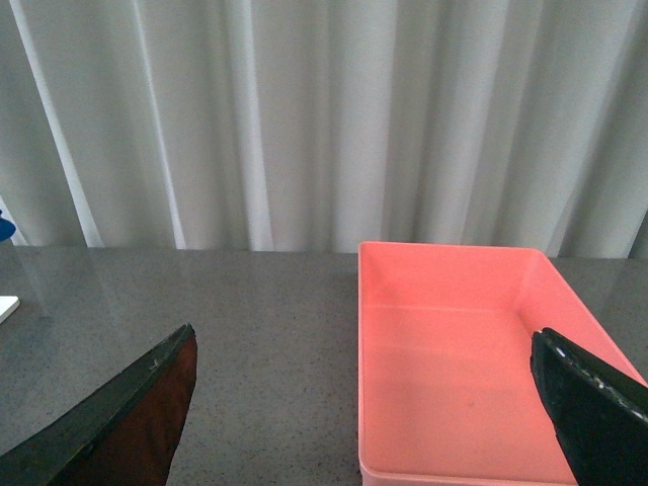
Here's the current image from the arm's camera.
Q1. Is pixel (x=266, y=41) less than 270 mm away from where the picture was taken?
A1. no

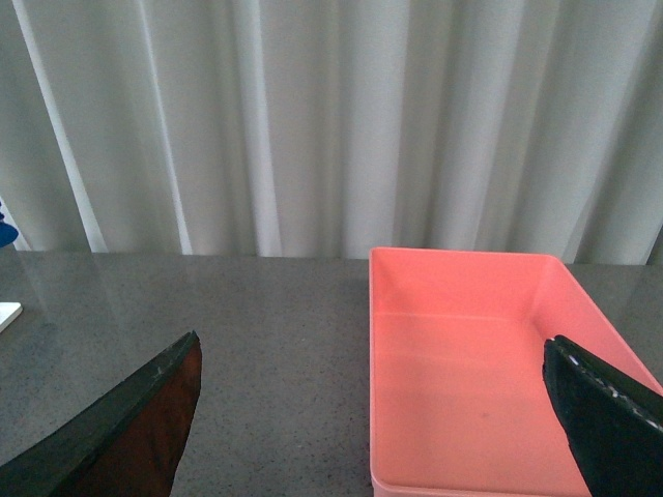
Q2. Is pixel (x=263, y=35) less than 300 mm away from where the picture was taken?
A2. no

